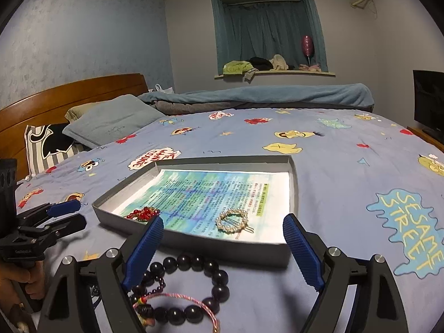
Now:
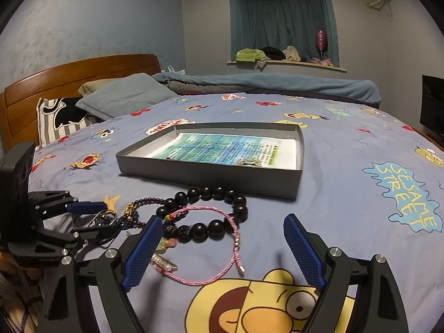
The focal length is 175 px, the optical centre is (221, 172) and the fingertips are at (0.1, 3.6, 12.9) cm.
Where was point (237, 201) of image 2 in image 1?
[217, 278]
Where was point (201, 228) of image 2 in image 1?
[176, 314]
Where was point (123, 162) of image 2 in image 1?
[100, 214]
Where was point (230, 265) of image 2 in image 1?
out of view
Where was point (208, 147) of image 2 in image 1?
[190, 189]
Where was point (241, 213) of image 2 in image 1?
[222, 294]
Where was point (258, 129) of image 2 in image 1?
[246, 163]
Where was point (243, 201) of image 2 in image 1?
[224, 278]
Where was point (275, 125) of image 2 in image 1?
[265, 157]
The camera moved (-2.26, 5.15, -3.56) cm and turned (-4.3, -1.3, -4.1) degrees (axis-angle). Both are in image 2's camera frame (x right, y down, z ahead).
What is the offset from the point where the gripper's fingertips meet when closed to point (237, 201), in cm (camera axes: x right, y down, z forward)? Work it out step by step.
Match in image 1: (217, 278)
Lens distortion: too large to triangulate
Depth by eye ≈ 17.0 cm
Right of the camera = (x - centre x) · depth / focal length = (237 - 221) · 17.0 / 175 = 1.6 cm
Down from the camera = (y - centre y) · depth / focal length = (201 - 172) · 17.0 / 175 = 2.8 cm
Offset = (right, down, depth) - fingertips = (1.6, 2.8, 17.0) - (0.1, 3.6, 12.9) = (1.5, -0.8, 4.1) cm
Is that point where the fingertips would close? no
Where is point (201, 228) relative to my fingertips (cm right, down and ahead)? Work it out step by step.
Match in image 1: (176, 314)
Lens distortion: too large to triangulate
Depth by eye ≈ 14.1 cm
Right of the camera ≈ -1.7 cm
Down from the camera ≈ 4.7 cm
Offset = (right, down, depth) - fingertips = (-1.7, 4.7, 14.1) - (0.1, 3.6, 12.9) = (-1.8, 1.1, 1.2) cm
Is that point where the fingertips would close? maybe
